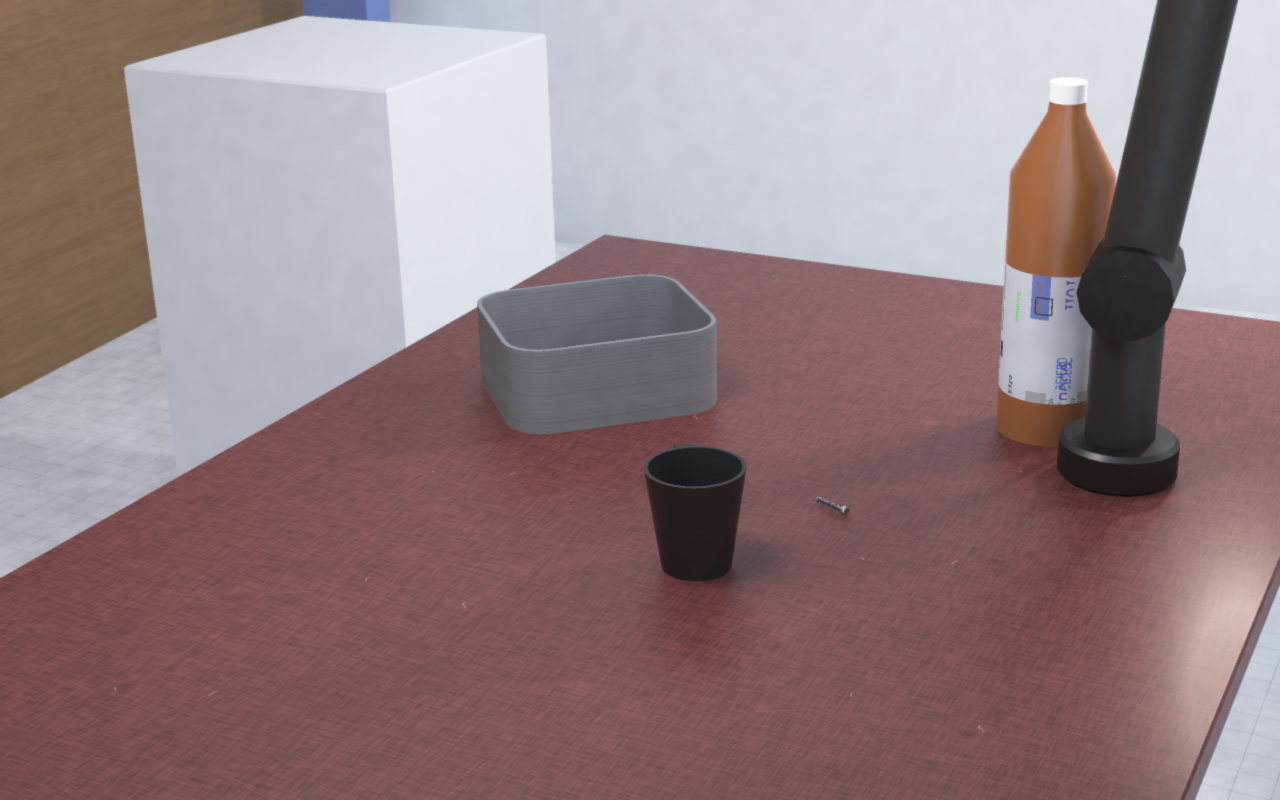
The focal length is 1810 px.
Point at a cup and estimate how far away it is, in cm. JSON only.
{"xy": [697, 511], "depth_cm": 132.9}
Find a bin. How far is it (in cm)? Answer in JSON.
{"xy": [597, 369], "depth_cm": 161.9}
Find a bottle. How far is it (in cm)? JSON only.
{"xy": [1050, 269], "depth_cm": 151.6}
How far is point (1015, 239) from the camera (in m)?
1.532
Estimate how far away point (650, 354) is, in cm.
162.9
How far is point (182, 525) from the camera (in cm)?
147.2
